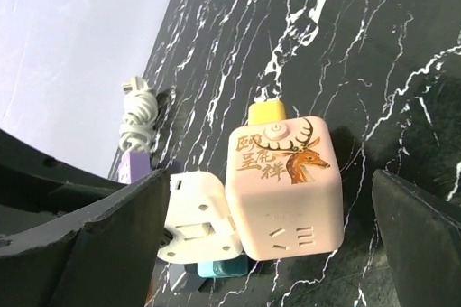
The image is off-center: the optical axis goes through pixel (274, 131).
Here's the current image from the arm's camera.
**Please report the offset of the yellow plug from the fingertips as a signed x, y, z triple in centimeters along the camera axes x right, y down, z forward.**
[-0.2, -3.3, 9.1]

